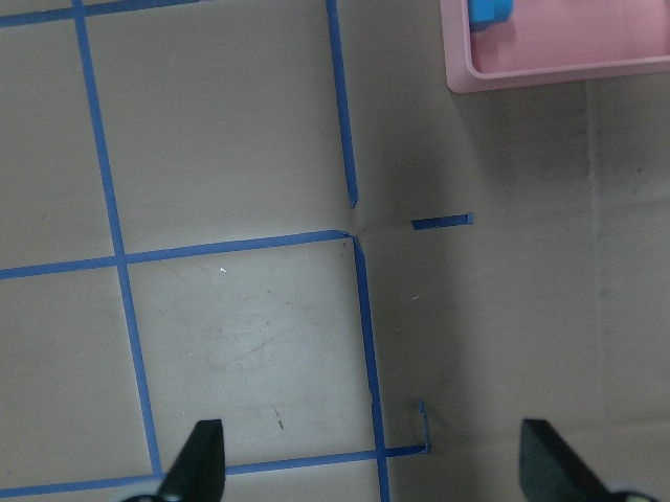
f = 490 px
From the lens, point x=272, y=204 is about 19 inches away.
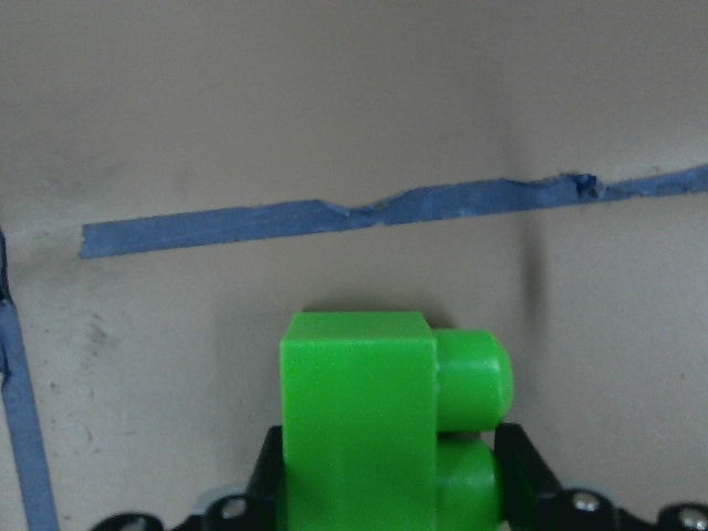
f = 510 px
From the lens, point x=135, y=292 is about 6 inches away.
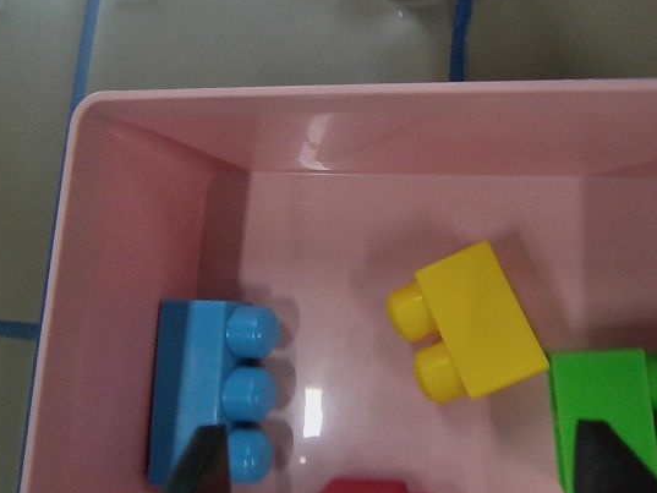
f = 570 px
From the lens, point x=129, y=159 is about 11 inches away.
